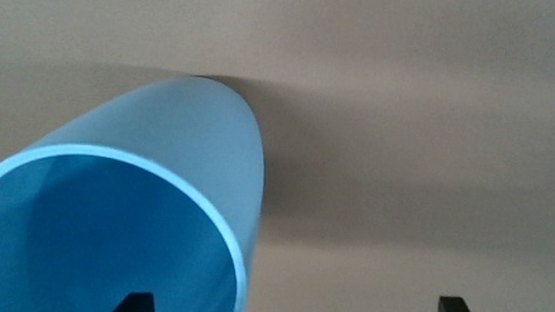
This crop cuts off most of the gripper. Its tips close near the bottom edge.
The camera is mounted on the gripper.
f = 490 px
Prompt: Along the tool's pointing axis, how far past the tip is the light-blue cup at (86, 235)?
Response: Approximately 1.5 cm.

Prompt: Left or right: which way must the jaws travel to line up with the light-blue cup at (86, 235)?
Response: Left.

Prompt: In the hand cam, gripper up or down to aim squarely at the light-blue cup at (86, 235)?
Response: Up.

